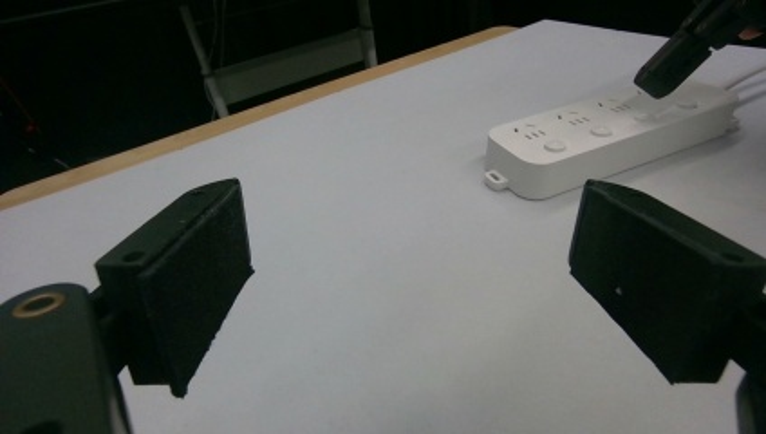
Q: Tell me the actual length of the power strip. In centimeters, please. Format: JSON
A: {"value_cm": 20.4}
